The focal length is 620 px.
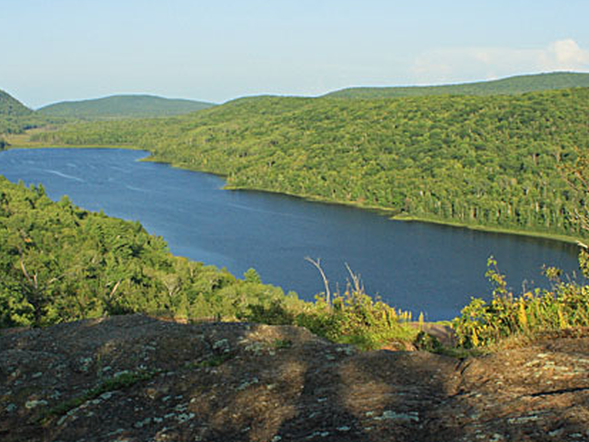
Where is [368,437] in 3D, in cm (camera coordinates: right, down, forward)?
(60, 177, 503)

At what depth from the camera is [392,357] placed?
7094 millimetres

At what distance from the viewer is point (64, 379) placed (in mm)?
7311

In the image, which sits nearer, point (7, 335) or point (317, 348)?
point (317, 348)

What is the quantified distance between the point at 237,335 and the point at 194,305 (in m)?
49.7

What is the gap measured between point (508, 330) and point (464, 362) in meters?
3.12

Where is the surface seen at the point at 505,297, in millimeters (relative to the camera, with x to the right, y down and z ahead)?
(3556, 1323, 10788)

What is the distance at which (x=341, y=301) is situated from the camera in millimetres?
12576

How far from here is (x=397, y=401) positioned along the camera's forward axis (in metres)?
5.64

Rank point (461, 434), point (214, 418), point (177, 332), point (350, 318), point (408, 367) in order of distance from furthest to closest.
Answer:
point (350, 318) > point (177, 332) > point (408, 367) > point (214, 418) > point (461, 434)

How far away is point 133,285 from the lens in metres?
60.7

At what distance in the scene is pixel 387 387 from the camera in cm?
609

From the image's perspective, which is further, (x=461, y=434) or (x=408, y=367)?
(x=408, y=367)

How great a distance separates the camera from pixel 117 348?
8.05m

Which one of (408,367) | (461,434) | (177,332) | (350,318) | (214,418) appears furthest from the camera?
(350,318)

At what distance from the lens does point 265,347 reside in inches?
307

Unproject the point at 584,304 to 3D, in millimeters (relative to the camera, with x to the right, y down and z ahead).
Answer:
(4428, 1312, 9868)

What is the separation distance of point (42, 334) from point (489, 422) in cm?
712

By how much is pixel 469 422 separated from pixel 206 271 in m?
65.0

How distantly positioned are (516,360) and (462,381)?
61cm

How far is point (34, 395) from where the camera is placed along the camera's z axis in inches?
272

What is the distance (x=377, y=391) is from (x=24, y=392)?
13.5ft

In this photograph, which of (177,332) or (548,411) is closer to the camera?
(548,411)
